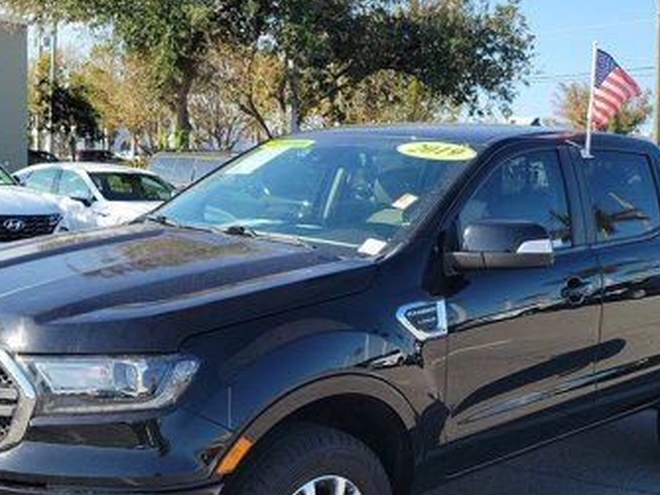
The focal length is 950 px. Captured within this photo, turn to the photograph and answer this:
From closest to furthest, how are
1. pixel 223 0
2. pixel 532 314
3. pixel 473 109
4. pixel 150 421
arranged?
pixel 150 421 → pixel 532 314 → pixel 223 0 → pixel 473 109

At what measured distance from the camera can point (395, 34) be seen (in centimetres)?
2231

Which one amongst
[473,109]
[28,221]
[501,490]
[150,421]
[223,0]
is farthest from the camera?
[473,109]

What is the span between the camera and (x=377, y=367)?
3187mm

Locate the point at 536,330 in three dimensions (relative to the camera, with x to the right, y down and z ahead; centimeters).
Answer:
(85, 34, 388)

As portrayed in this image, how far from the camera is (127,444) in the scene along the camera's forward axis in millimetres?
2660

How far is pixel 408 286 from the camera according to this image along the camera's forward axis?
3.39 meters

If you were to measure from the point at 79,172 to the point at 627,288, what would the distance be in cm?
1011

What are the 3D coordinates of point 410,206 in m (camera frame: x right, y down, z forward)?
(0.31, -0.16, 3.72)

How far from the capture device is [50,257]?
355 cm

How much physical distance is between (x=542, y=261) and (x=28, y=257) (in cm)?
192

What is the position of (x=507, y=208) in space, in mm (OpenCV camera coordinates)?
(744, -163, 4021)

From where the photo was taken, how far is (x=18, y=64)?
29.8 metres

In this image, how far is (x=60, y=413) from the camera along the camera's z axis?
2685mm

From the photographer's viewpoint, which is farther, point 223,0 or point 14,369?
point 223,0

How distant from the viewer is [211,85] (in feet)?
82.1

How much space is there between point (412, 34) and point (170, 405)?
2070cm

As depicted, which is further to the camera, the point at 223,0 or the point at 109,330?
the point at 223,0

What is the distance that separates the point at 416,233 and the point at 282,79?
62.7 feet

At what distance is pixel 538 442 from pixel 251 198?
166cm

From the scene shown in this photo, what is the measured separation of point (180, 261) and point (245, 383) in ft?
2.46

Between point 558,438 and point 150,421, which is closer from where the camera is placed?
point 150,421

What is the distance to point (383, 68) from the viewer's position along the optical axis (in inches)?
901
